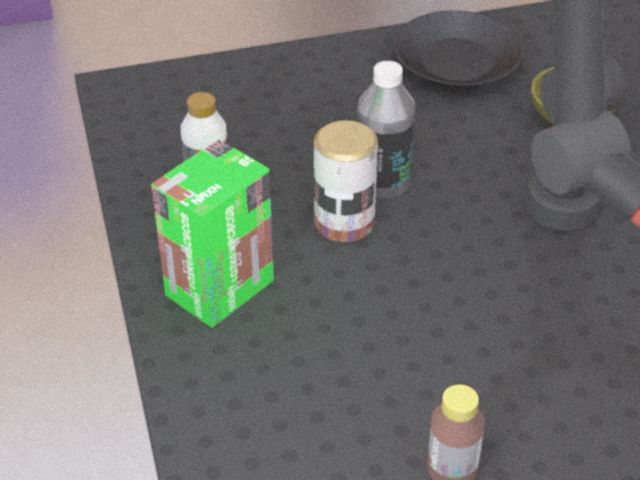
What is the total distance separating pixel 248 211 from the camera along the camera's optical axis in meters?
1.190

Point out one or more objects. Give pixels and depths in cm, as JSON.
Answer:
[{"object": "plate", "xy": [459, 47], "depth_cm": 159.0}, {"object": "bottle", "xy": [456, 436], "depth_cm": 105.2}]

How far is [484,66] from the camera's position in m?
1.560

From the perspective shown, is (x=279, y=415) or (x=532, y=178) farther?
(x=532, y=178)

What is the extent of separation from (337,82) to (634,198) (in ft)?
1.852

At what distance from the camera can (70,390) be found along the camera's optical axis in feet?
6.779

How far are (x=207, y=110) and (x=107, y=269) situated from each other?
1.021 m

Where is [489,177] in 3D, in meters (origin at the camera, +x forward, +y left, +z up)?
(1.409, -0.195, 0.072)

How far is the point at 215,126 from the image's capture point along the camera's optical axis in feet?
4.356

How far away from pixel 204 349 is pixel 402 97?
1.128ft

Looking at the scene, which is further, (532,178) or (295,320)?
(532,178)

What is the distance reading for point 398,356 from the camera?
121.2 cm

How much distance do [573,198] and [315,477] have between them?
17.38 inches

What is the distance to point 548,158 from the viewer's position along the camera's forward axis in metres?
1.086

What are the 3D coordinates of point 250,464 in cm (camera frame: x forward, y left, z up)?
(111.8, 6.4, -20.5)

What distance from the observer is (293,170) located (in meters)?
1.418

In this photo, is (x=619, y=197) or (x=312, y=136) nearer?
(x=619, y=197)

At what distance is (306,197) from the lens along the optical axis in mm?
1384
